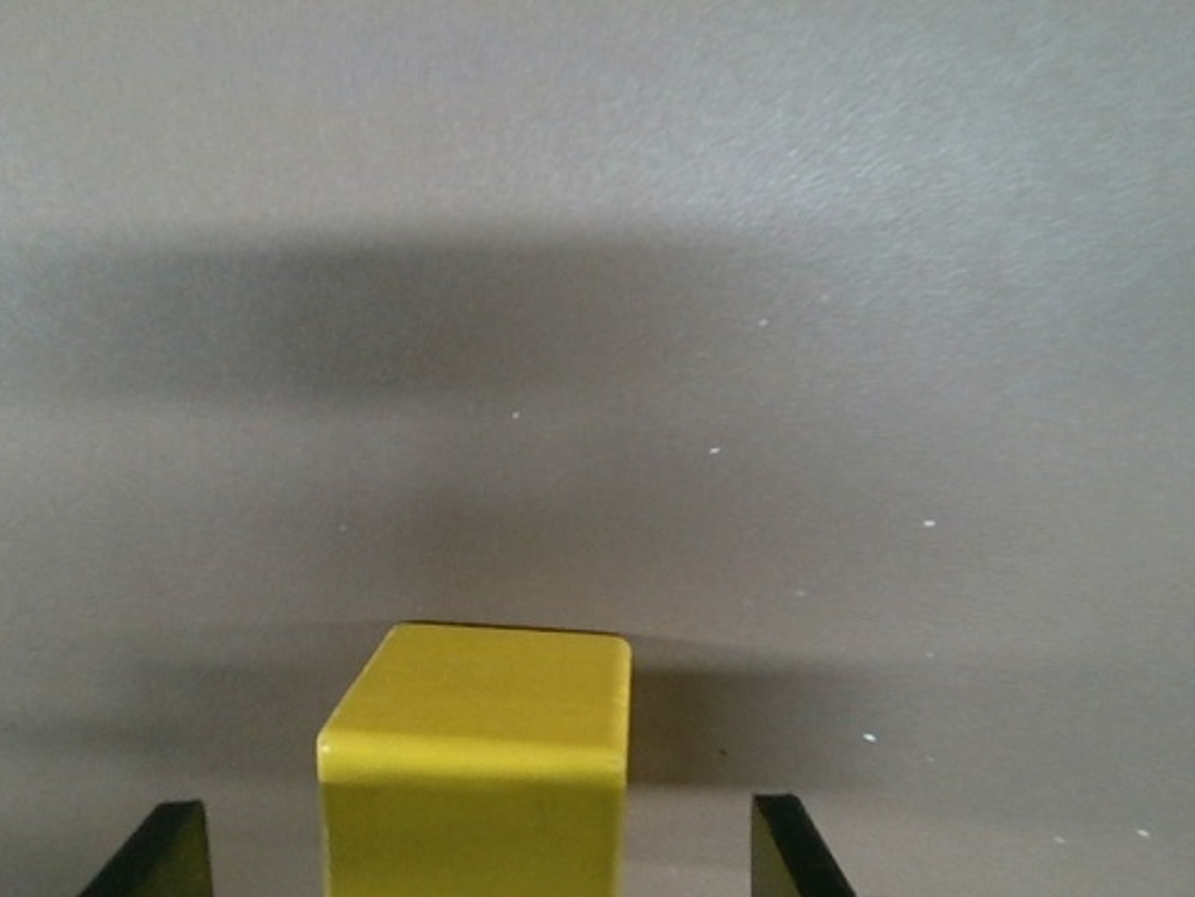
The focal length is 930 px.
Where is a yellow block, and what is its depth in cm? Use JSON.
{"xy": [475, 743], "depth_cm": 15.3}
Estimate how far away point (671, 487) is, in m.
0.188
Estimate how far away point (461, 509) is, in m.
0.194
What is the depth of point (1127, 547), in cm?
18.1
